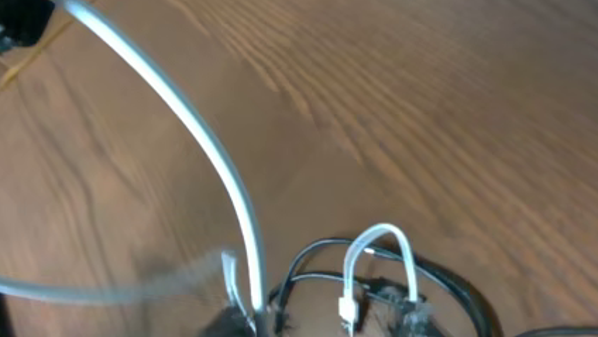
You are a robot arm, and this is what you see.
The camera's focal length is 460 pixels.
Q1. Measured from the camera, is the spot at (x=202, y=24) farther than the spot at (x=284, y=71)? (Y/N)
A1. Y

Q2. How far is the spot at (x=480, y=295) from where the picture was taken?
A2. 0.310 metres

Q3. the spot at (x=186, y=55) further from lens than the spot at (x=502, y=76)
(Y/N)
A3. Y

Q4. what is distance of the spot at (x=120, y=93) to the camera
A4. 0.601 metres

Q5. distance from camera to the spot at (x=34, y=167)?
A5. 0.611 metres

